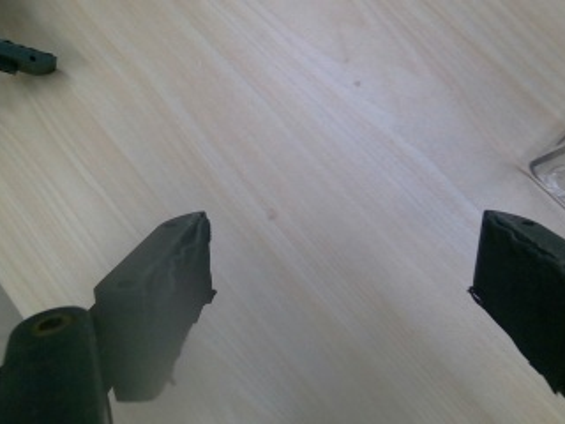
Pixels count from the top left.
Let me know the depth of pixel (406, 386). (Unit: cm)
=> 18.7 centimeters
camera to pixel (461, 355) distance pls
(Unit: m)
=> 0.183 meters
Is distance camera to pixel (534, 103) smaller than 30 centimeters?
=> yes
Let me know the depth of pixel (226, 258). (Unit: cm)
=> 21.4 centimeters
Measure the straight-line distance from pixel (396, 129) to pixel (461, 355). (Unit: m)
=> 0.119 meters
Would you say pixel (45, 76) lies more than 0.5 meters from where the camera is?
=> no
